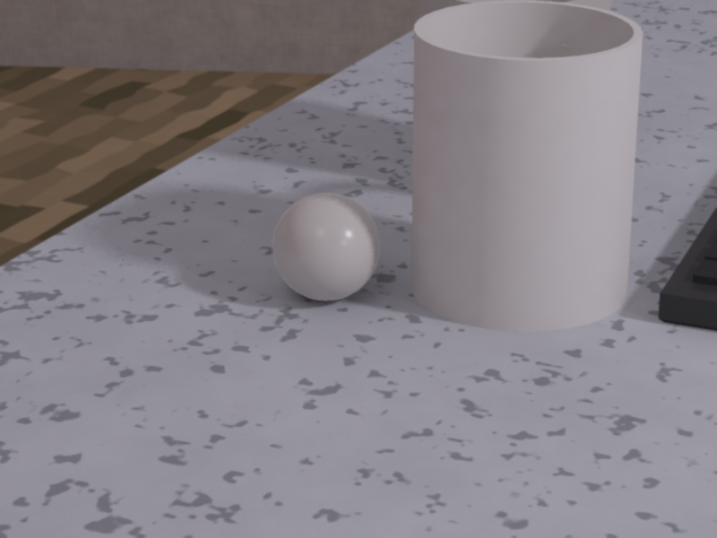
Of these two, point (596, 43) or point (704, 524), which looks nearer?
point (704, 524)

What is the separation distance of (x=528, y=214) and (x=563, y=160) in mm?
23

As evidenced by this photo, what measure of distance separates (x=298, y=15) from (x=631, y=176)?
10.122 feet

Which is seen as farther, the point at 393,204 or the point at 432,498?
the point at 393,204

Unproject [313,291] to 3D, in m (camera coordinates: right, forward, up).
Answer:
(-0.016, 0.666, -0.008)

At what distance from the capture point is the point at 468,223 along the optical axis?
25.41 inches

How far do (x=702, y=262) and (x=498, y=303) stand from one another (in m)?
0.08

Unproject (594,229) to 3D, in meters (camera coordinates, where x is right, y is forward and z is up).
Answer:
(0.083, 0.647, 0.014)

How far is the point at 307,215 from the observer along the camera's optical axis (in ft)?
2.17

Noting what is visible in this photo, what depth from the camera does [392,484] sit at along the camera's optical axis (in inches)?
21.76

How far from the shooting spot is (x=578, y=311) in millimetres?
656

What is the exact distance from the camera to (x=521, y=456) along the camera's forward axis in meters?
0.57

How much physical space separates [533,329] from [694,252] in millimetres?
76

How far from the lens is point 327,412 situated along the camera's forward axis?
596 millimetres

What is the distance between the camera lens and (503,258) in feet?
2.12

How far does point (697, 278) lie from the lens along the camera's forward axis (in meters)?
0.66

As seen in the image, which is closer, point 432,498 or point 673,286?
point 432,498
